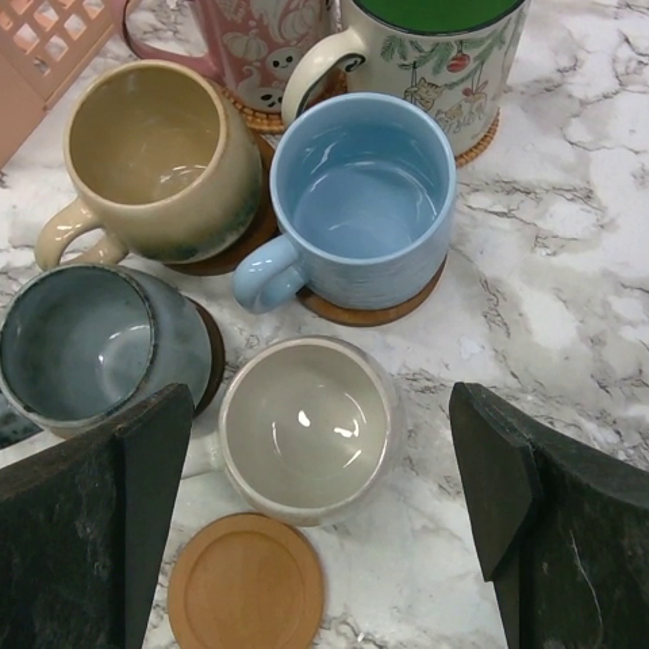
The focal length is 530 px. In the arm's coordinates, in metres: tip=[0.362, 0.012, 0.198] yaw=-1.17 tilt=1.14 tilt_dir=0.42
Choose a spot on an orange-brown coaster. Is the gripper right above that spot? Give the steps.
Orange-brown coaster: at (248, 580)
Spot straight below the gripper: (339, 433)
Gap right in the image ≈ -0.054 m
Gap up in the image ≈ -0.082 m
Image right, in the arm's axes = (cos(yaw), sin(yaw)) = (cos(-1.17), sin(-1.17)) = (0.390, -0.921)
Image up, in the arm's axes = (-sin(yaw), cos(yaw)) = (0.921, 0.390)
Move = gap right * image right + gap up * image up = -0.054 * (0.390, -0.921) + (-0.082) * (0.921, 0.390) = (-0.097, 0.018) m
Target = tip + move = (0.362, 0.012) + (-0.097, 0.018) = (0.265, 0.030) m
Length of the move = sqrt((-0.097)^2 + 0.018^2) = 0.099 m
Lined up (within 0.02 m)? 0.099 >= 0.02, so no
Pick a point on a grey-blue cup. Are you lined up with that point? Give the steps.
Grey-blue cup: at (96, 337)
Spot straight below the gripper: (339, 433)
Gap right in the image ≈ -0.146 m
Gap up in the image ≈ 0.056 m
Image right, in the arm's axes = (cos(yaw), sin(yaw)) = (cos(-1.17), sin(-1.17)) = (0.390, -0.921)
Image up, in the arm's axes = (-sin(yaw), cos(yaw)) = (0.921, 0.390)
Move = gap right * image right + gap up * image up = -0.146 * (0.390, -0.921) + 0.056 * (0.921, 0.390) = (-0.005, 0.156) m
Target = tip + move = (0.362, 0.012) + (-0.005, 0.156) = (0.357, 0.168) m
Length of the move = sqrt((-0.005)^2 + 0.156^2) = 0.156 m
Lined up (within 0.02 m)? 0.156 >= 0.02, so no
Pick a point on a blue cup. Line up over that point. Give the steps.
Blue cup: at (364, 168)
Spot straight below the gripper: (339, 433)
Gap right in the image ≈ 0.016 m
Gap up in the image ≈ 0.159 m
Image right, in the arm's axes = (cos(yaw), sin(yaw)) = (cos(-1.17), sin(-1.17)) = (0.390, -0.921)
Image up, in the arm's axes = (-sin(yaw), cos(yaw)) = (0.921, 0.390)
Move = gap right * image right + gap up * image up = 0.016 * (0.390, -0.921) + 0.159 * (0.921, 0.390) = (0.153, 0.047) m
Target = tip + move = (0.362, 0.012) + (0.153, 0.047) = (0.515, 0.059) m
Length of the move = sqrt(0.153^2 + 0.047^2) = 0.160 m
Lined up already (within 0.02 m)? 0.160 >= 0.02, so no
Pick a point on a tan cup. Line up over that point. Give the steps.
Tan cup: at (162, 158)
Spot straight below the gripper: (339, 433)
Gap right in the image ≈ -0.110 m
Gap up in the image ≈ 0.168 m
Image right, in the arm's axes = (cos(yaw), sin(yaw)) = (cos(-1.17), sin(-1.17)) = (0.390, -0.921)
Image up, in the arm's axes = (-sin(yaw), cos(yaw)) = (0.921, 0.390)
Move = gap right * image right + gap up * image up = -0.110 * (0.390, -0.921) + 0.168 * (0.921, 0.390) = (0.112, 0.167) m
Target = tip + move = (0.362, 0.012) + (0.112, 0.167) = (0.474, 0.179) m
Length of the move = sqrt(0.112^2 + 0.167^2) = 0.201 m
Lined up already (within 0.02 m)? 0.201 >= 0.02, so no
